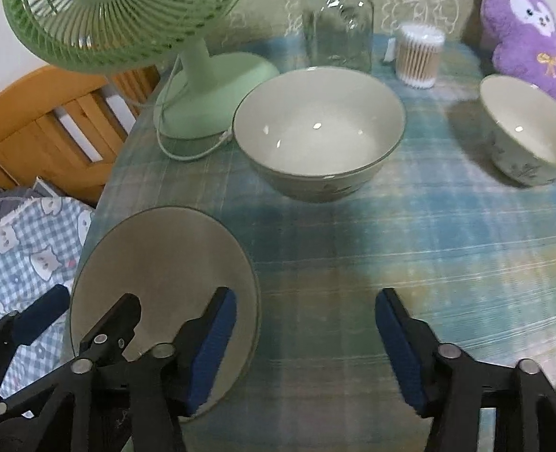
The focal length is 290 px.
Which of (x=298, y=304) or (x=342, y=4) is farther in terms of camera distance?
(x=342, y=4)

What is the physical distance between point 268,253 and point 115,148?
20.72 inches

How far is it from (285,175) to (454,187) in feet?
0.53

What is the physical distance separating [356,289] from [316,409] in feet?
0.29

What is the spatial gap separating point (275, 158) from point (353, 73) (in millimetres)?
99

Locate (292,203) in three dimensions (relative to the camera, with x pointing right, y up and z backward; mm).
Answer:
(12, 19, -242)

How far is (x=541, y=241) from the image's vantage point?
0.586 ft

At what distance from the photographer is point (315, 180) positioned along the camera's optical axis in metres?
0.17

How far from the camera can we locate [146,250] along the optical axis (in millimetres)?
176

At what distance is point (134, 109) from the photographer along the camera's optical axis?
1.505 ft

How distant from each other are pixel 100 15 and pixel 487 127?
1.027 ft

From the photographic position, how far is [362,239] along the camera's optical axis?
0.705 feet

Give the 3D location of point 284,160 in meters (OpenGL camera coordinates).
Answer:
(0.005, 0.053, -0.230)

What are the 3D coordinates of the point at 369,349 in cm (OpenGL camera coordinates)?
(6.0, -8.2, -17.4)

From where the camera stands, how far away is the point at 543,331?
0.14 metres

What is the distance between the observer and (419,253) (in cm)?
20.0

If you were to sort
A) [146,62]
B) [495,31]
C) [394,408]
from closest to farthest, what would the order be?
1. [394,408]
2. [146,62]
3. [495,31]

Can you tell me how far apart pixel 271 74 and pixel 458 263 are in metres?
0.30

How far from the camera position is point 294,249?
0.22 m

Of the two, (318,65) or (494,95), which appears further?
(318,65)

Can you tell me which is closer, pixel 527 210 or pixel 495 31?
pixel 527 210

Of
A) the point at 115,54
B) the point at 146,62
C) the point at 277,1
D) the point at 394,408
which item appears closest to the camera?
the point at 394,408

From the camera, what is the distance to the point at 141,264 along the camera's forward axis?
0.582 feet
